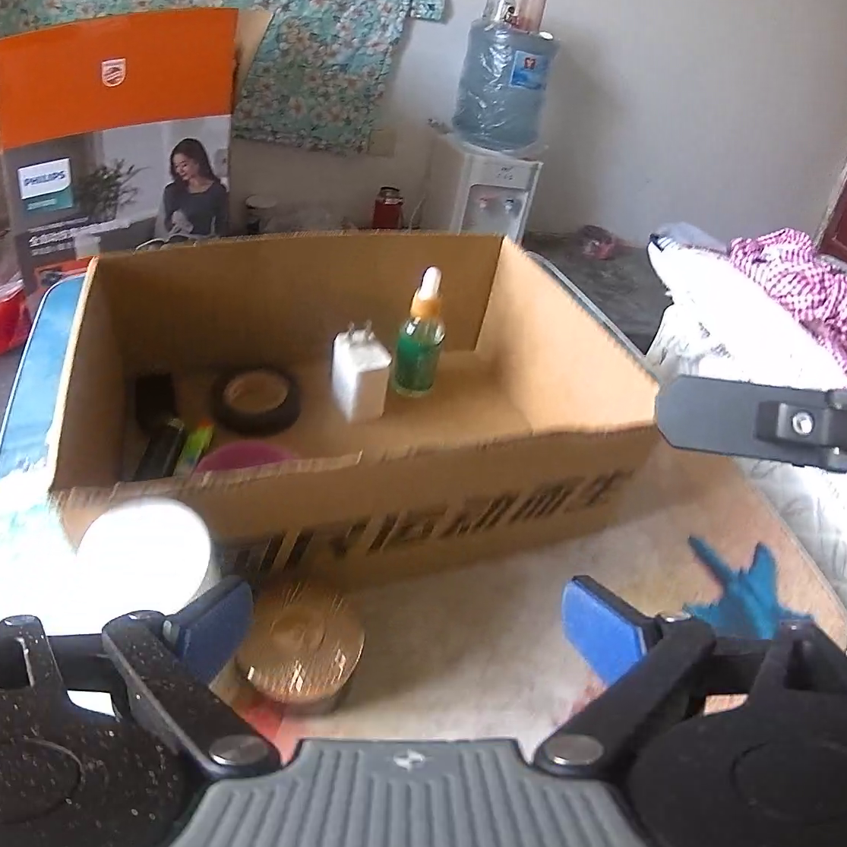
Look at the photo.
Turning the image 90 degrees counterclockwise, in which half would the black tape roll at 257,402 land, bottom or top?
bottom
Placing a thin print of this photo face down on a lightbox and looking down through the paper, which side would the cardboard box at 569,381 appear on: right or left?
left
